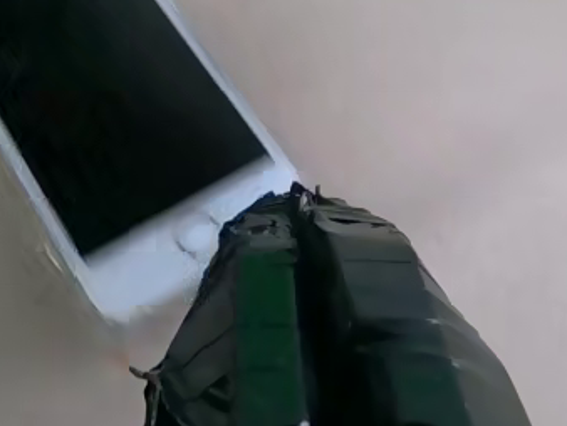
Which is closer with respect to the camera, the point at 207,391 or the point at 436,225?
the point at 207,391

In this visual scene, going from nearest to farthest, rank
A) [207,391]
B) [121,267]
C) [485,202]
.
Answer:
[207,391] < [121,267] < [485,202]

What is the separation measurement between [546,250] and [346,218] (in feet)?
0.366

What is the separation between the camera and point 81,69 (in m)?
0.161

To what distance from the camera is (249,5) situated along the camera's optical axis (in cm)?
18.8

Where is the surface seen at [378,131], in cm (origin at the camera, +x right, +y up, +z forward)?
(2.5, 2.2, 18.1)

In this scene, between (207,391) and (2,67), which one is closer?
(207,391)

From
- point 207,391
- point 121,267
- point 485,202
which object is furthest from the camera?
point 485,202

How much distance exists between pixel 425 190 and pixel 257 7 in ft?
0.230

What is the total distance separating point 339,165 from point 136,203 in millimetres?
55

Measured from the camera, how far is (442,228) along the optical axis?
0.572 ft

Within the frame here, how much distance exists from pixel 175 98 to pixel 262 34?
0.125ft

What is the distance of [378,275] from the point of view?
70mm

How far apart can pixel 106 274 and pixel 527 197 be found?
0.112 meters

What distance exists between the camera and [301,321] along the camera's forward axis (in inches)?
2.56

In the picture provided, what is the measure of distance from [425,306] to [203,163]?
97 millimetres

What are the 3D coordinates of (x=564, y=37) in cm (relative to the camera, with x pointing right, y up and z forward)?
(8.5, 5.4, 20.5)

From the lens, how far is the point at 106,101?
0.520 feet

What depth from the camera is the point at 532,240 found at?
17.8 centimetres

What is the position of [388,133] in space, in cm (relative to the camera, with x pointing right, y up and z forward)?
(2.8, 2.2, 18.1)

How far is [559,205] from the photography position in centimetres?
18.3

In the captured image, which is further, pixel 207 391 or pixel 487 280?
pixel 487 280

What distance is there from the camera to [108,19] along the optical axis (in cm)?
16.7
